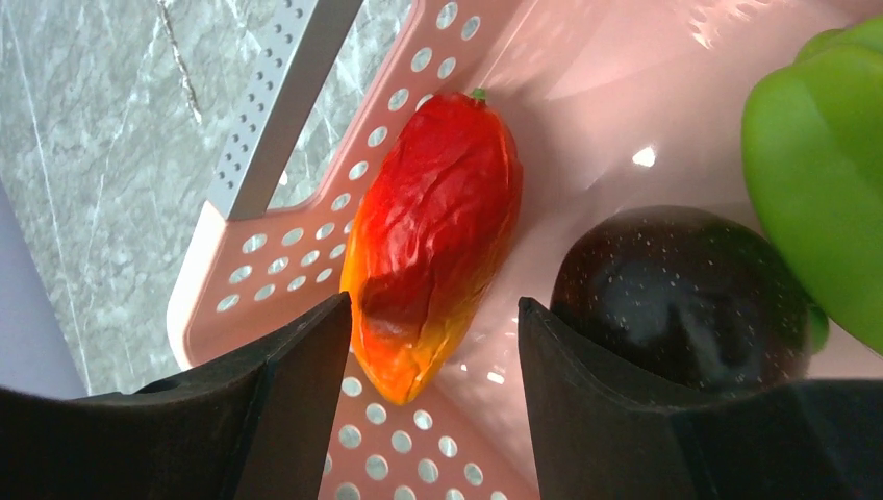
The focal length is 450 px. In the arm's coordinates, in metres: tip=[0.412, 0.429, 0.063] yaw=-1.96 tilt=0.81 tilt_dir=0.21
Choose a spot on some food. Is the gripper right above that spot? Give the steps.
Food: at (433, 226)
Going straight down, the gripper lands at: (432, 304)
Gap right in the picture ≈ 0.003 m
Gap up in the picture ≈ 0.027 m
Picture right, in the arm's axes = (cos(yaw), sin(yaw)) = (cos(-1.96), sin(-1.96)) = (-0.379, -0.925)
Picture up, in the arm's axes = (-sin(yaw), cos(yaw)) = (0.925, -0.379)
Move = gap right × picture right + gap up × picture up = 0.003 × (-0.379, -0.925) + 0.027 × (0.925, -0.379) = (0.024, -0.013) m
Goal = tip + move = (0.412, 0.429) + (0.024, -0.013) = (0.436, 0.416) m
Distance to move = √(0.024² + (-0.013)²) = 0.027 m
Lined up (within 0.02 m)? 0.027 ≥ 0.02, so no
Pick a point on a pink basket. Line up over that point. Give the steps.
Pink basket: at (617, 78)
Going straight down, the gripper lands at: (432, 304)
Gap right in the picture ≈ 0.045 m
Gap up in the picture ≈ 0.072 m
Picture right, in the arm's axes = (cos(yaw), sin(yaw)) = (cos(-1.96), sin(-1.96)) = (-0.379, -0.925)
Picture up, in the arm's axes = (-sin(yaw), cos(yaw)) = (0.925, -0.379)
Move = gap right × picture right + gap up × picture up = 0.045 × (-0.379, -0.925) + 0.072 × (0.925, -0.379) = (0.050, -0.069) m
Goal = tip + move = (0.412, 0.429) + (0.050, -0.069) = (0.462, 0.360) m
Distance to move = √(0.050² + (-0.069)²) = 0.085 m
Lined up already (within 0.02 m)? 0.085 ≥ 0.02, so no
